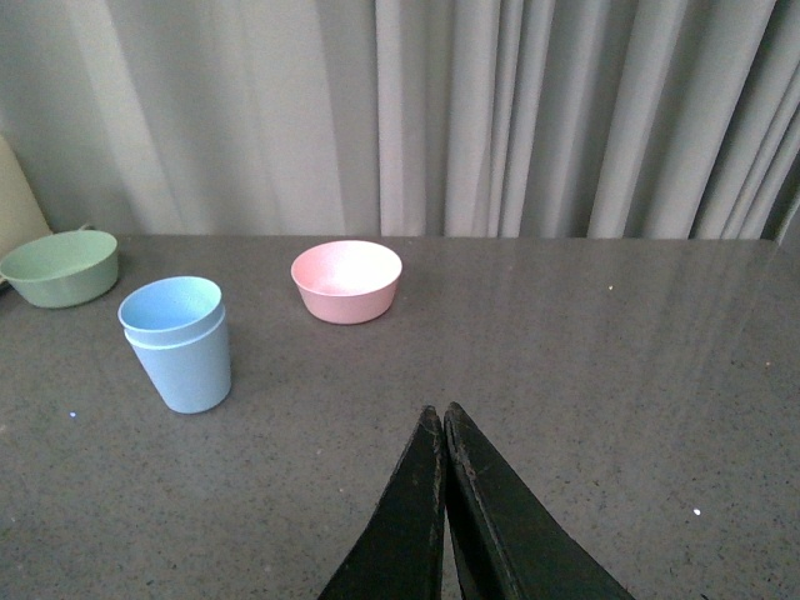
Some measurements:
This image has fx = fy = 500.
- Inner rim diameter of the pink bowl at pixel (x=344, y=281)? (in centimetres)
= 11.6
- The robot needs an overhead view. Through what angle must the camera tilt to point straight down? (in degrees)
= 57
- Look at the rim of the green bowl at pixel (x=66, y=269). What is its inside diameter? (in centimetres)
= 11.8
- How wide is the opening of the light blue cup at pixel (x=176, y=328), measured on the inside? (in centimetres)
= 6.9
